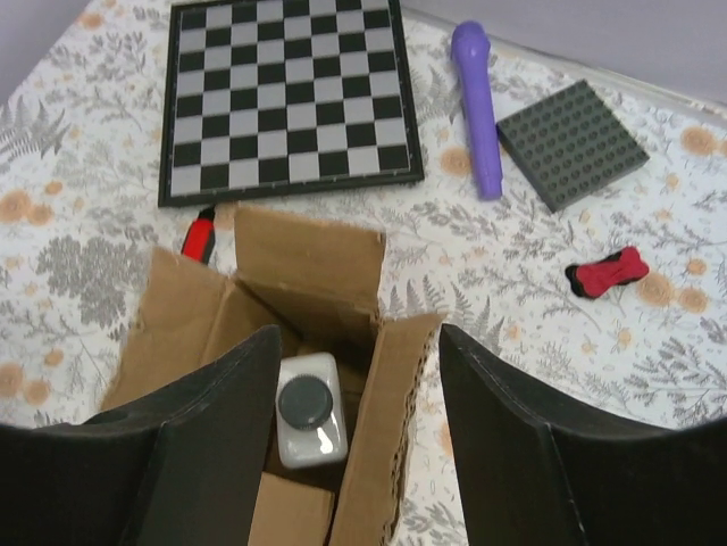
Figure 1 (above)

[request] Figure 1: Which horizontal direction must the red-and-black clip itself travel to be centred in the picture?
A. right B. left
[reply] A. right
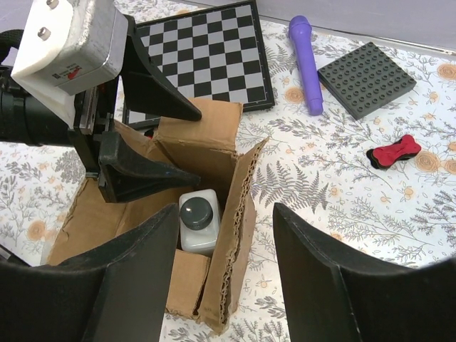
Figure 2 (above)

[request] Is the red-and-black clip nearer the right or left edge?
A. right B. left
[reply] A. right
